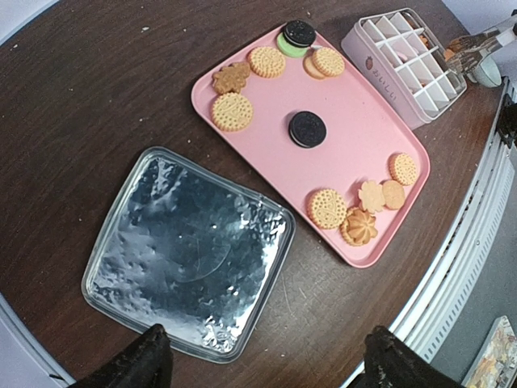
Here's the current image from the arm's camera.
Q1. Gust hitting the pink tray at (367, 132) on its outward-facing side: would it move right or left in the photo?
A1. left

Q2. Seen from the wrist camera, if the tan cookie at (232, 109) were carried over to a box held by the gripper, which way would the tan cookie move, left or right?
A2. right

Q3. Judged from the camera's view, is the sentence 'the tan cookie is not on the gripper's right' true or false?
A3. true

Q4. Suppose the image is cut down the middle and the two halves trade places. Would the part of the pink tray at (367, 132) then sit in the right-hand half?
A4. no

